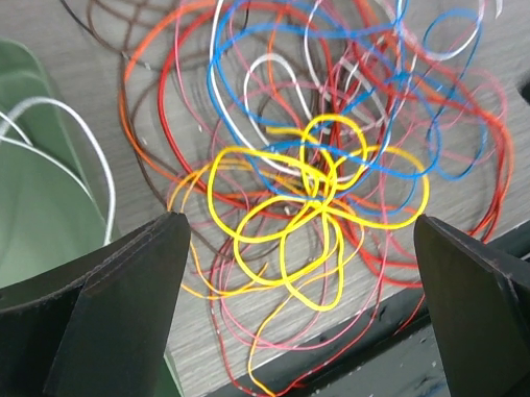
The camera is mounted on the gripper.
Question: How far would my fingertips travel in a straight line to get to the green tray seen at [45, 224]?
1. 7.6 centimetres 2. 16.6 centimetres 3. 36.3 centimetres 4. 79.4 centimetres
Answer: 2

